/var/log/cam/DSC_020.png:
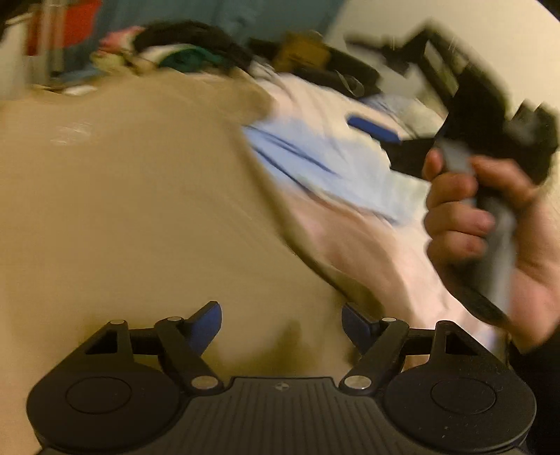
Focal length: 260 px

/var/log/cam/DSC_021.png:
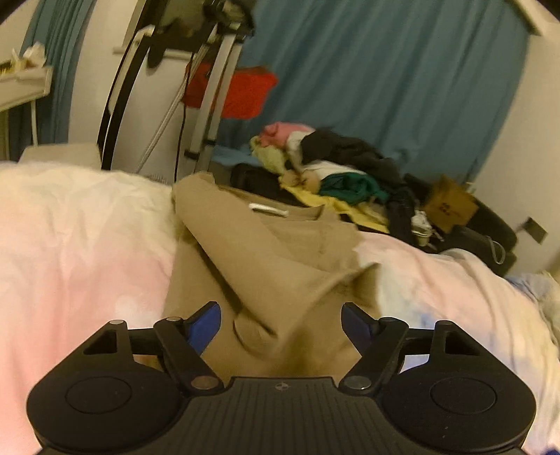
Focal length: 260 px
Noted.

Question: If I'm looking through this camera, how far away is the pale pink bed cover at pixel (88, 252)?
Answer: 0.196 meters.

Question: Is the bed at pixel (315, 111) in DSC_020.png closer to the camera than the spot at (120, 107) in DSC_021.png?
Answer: Yep.

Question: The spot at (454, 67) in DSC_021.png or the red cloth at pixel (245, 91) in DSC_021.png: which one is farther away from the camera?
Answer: The spot at (454, 67) in DSC_021.png.

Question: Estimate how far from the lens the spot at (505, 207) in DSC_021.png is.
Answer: 1.199 meters.

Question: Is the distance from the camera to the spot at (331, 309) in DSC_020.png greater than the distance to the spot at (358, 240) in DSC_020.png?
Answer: Nope.

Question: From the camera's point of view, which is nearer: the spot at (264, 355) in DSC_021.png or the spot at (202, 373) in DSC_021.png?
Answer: The spot at (202, 373) in DSC_021.png.

